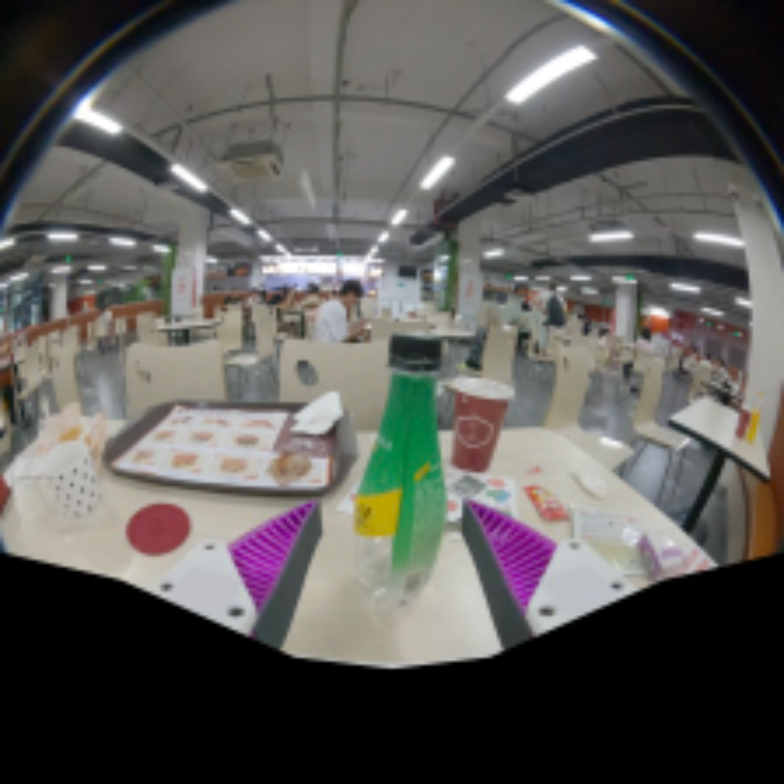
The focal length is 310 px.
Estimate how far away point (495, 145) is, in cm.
298.0
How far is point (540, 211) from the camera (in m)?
4.758
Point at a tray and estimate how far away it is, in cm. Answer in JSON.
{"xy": [218, 446], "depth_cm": 41.4}
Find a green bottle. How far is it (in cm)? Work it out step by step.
Position in the image: (407, 484)
Endpoints: (369, 470), (442, 470)
Size in the image = 442 − 369 = 73 px
True size ≈ 4.2 cm
Distance from the camera = focal length × true size ÷ size in the image = 310 × 4.2 ÷ 73 = 17.8 cm
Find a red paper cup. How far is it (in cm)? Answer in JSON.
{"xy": [477, 421], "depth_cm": 40.2}
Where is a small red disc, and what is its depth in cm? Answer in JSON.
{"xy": [159, 530], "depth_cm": 22.7}
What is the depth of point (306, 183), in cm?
302.5
